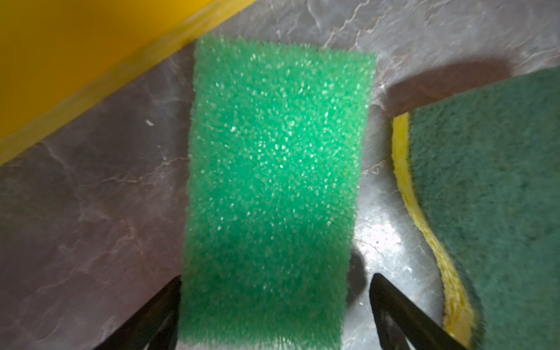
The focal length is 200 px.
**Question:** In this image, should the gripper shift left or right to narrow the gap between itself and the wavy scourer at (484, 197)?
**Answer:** Right.

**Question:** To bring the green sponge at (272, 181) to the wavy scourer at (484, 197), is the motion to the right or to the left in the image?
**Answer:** Right.

